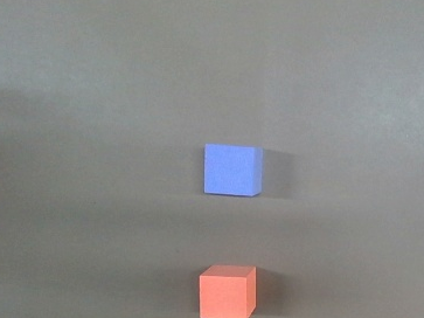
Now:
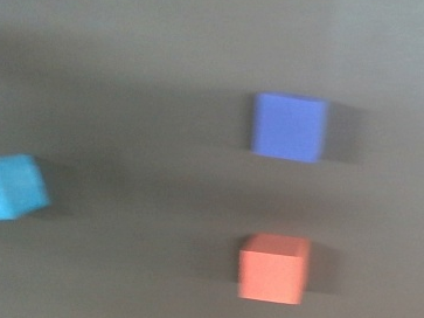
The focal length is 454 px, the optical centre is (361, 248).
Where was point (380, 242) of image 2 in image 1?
[319, 264]
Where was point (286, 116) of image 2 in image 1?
[229, 159]
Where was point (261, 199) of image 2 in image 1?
[215, 234]
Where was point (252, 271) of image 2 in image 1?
[208, 293]
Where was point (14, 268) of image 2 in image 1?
out of view
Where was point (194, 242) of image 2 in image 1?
[159, 277]
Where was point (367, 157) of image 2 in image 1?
[301, 192]
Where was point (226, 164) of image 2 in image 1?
[184, 207]
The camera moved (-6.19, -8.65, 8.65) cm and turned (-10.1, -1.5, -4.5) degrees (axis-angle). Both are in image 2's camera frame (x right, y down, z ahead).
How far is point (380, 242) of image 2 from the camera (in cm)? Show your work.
Match in image 1: (319, 264)
Lens distortion: small
Without the rotation = (319, 264) rotated by (10.1, 1.5, 4.5) degrees = (333, 181)
Disparity in y = 181 - 242 = -61 px
Pixels from centre = 181 - 248 = -67 px
Depth = (focal length × move down - pixels from centre × move ahead) / disparity = (454 × (-8.65) - (-67) × 8.65) / (-61) = (-3927.1 - (-579.55)) / (-61) = -3347.55 / (-61) = 54.9 cm
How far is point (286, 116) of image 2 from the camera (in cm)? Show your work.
Match in image 1: (229, 159)
Lens distortion: small
Without the rotation = (229, 159) rotated by (10.1, 1.5, 4.5) degrees = (246, 63)
Disparity in y = 63 - 116 = -53 px
Pixels from centre = 63 - 248 = -185 px
Depth = (focal length × move down - pixels from centre × move ahead) / disparity = (454 × (-8.65) - (-185) × 8.65) / (-53) = (-3927.1 - (-1600.25)) / (-53) = -2326.85 / (-53) = 43.9 cm
